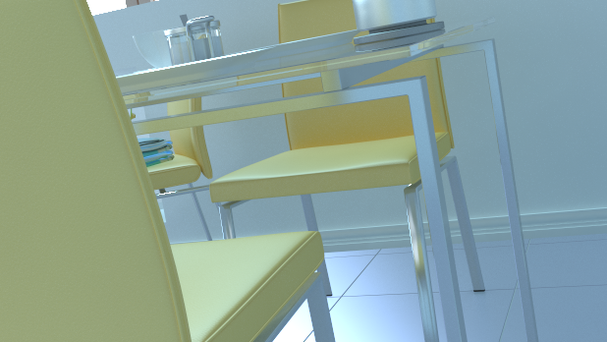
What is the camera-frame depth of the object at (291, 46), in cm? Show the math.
Edges: (223, 58), (354, 37)
Physical size across the view ≈ 23.2 cm
Size in pixels = √((354 - 223)² + (58 - 37)²) = 133 px
Focal length ≈ 870 px
Depth = focal length × physical size / size in pixels = 870 × 23.2 / 133 = 151.8 cm
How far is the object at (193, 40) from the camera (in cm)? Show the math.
Edges: (168, 45), (220, 34)
Physical size across the view ≈ 8.5 cm
Size in pixels = √((220 - 168)² + (45 - 34)²) = 53 px
Depth = focal length × physical size / size in pixels = 870 × 8.5 / 53 = 139.5 cm
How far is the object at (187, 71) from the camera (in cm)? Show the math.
Edges: (119, 87), (273, 57)
Physical size across the view ≈ 20.3 cm
Size in pixels = √((273 - 119)² + (87 - 57)²) = 157 px
Depth = focal length × physical size / size in pixels = 870 × 20.3 / 157 = 112.5 cm
